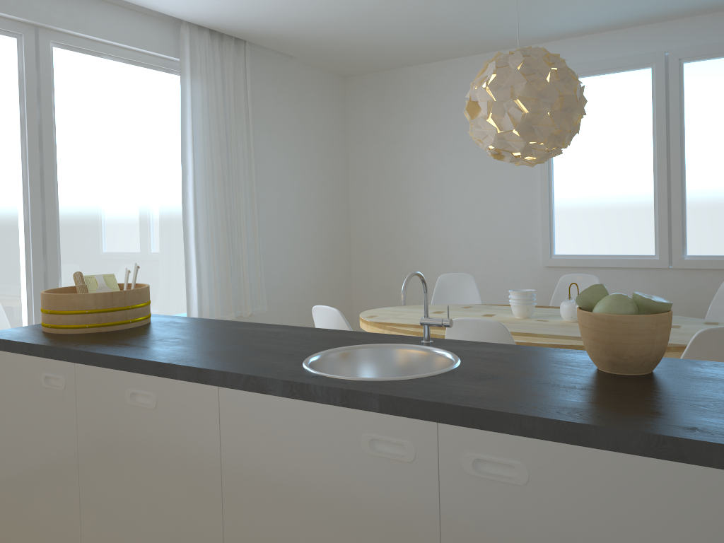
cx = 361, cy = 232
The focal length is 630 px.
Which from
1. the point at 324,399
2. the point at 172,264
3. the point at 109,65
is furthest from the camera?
the point at 172,264

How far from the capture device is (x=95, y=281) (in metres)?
2.50

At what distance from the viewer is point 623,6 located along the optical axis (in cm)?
421

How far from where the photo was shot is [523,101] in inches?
123

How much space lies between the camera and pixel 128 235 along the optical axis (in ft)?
13.4

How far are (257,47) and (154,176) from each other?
1.45 metres

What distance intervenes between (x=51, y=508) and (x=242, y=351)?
0.85 metres

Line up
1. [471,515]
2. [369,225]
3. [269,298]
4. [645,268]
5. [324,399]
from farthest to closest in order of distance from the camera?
[369,225] > [269,298] > [645,268] > [324,399] > [471,515]

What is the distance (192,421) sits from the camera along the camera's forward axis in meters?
1.61

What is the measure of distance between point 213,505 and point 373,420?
565 mm

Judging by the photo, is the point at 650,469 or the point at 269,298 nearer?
the point at 650,469

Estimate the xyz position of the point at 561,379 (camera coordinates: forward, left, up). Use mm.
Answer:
(1381, -441, -325)

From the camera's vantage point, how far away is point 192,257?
4.32 m

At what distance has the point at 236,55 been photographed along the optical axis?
4.76 meters

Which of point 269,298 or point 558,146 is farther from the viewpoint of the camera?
point 269,298

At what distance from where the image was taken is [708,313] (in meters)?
3.84

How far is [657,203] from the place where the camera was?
460 centimetres

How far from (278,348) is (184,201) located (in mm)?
2749

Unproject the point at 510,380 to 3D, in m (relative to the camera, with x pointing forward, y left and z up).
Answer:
(1.38, -0.33, -0.33)

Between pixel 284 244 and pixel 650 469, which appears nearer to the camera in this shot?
pixel 650 469

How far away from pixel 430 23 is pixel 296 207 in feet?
6.24

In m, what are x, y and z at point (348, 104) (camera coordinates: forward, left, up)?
(6.08, 0.13, 1.23)

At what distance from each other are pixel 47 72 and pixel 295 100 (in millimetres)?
2208
